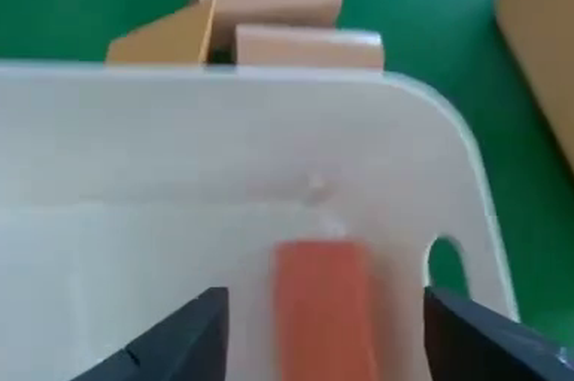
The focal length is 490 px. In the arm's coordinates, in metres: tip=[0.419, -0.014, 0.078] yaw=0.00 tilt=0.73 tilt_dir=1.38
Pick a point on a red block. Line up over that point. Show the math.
Red block: at (327, 337)
Going straight down, the gripper lands at: (299, 339)
Offset right in the image ≈ 0.008 m
Offset up in the image ≈ 0.001 m
Image right, in the arm's axes = (cos(yaw), sin(yaw)) = (cos(0.00), sin(0.00)) = (1.000, 0.000)
Image up, in the arm's axes = (-sin(yaw), cos(yaw)) = (0.000, 1.000)
Move = offset right * image right + offset up * image up = 0.008 * (1.000, 0.000) + 0.001 * (0.000, 1.000) = (0.008, 0.001) m
Goal = tip + move = (0.419, -0.014) + (0.008, 0.001) = (0.427, -0.013) m
Length of the move = sqrt(0.008^2 + 0.001^2) = 0.008 m
Lined up before moving (within 0.02 m)? 0.008 < 0.02, so yes
